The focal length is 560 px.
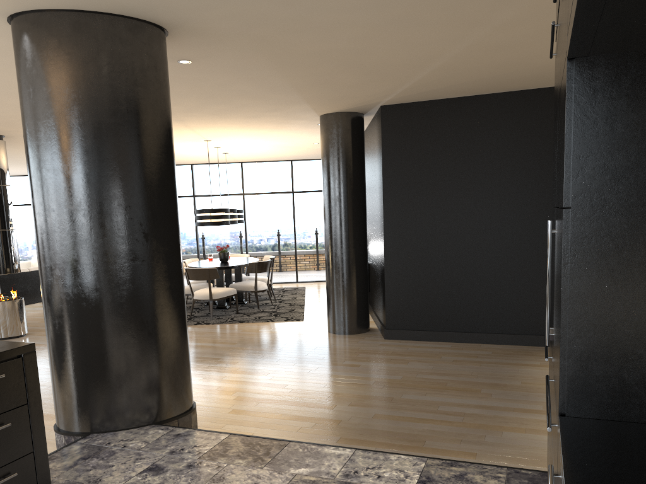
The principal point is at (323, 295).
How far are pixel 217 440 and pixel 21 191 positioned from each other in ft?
41.6

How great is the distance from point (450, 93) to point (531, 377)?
9.95 feet

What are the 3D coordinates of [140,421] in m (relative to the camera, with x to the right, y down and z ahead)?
(-1.17, 0.82, 3.59)

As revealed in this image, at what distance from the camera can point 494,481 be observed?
270cm

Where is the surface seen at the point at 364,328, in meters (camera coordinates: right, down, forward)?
(0.54, 0.42, 7.15)

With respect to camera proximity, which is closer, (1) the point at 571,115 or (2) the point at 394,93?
(1) the point at 571,115

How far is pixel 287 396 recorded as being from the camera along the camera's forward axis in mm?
4756

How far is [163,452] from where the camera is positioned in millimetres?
3183

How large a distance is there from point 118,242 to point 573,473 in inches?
118

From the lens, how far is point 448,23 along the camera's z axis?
365cm

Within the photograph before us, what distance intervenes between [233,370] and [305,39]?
319 centimetres

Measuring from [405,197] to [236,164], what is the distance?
679 centimetres

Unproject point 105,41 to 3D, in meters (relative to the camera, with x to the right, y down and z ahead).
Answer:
(-1.27, -1.48, 3.24)

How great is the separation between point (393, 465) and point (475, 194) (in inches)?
158

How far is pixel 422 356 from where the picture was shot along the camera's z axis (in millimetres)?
5895

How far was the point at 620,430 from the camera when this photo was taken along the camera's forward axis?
1.23 m

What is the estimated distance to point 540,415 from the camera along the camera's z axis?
4.10 meters

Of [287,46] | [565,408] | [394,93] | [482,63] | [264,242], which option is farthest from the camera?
[264,242]

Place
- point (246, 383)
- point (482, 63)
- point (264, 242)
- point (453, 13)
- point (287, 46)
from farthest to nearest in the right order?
point (264, 242) > point (246, 383) > point (482, 63) > point (287, 46) > point (453, 13)

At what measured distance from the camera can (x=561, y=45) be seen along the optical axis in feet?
5.40

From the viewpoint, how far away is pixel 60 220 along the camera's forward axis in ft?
10.9

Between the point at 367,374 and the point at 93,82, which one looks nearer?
the point at 93,82

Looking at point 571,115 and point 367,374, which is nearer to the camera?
point 571,115
